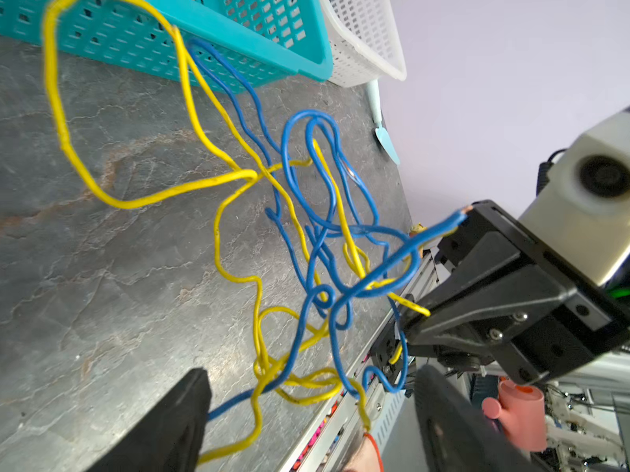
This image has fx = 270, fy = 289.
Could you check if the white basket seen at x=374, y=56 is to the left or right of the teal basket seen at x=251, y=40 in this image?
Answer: right
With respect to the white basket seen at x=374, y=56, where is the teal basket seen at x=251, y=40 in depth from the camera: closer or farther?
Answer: closer
